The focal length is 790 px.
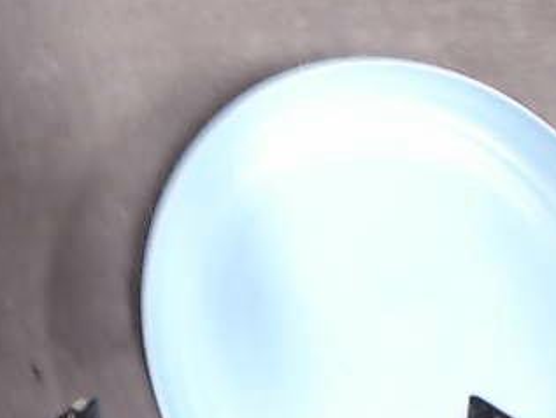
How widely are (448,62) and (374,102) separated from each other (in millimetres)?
54

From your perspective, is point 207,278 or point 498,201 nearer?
point 207,278

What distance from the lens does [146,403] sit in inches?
10.63

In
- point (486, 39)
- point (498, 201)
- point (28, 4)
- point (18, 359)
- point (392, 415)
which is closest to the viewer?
point (18, 359)

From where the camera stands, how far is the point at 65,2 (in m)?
0.316

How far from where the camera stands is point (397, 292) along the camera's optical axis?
30.7 centimetres

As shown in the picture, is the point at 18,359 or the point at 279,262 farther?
the point at 279,262

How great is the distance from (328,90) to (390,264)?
7.2cm

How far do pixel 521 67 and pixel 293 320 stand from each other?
0.169 metres

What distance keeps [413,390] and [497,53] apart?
0.542 feet

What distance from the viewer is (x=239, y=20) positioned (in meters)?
0.336

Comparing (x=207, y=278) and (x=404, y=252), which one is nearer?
(x=207, y=278)

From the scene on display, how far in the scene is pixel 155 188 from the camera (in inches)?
11.77

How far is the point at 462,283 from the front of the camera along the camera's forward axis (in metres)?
0.316

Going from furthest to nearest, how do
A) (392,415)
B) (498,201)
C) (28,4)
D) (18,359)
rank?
(498,201), (28,4), (392,415), (18,359)

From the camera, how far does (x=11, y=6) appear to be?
30.9 cm

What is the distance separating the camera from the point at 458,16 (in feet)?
1.215

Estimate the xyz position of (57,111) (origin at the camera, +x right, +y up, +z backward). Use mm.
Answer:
(-82, 36, -299)

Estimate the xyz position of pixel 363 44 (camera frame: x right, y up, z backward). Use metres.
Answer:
(0.037, 0.071, -0.349)

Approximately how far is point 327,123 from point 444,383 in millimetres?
111

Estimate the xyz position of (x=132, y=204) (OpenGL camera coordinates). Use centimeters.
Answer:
(-5.4, 0.2, -29.4)

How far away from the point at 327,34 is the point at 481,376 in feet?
0.513

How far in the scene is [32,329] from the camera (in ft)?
0.878
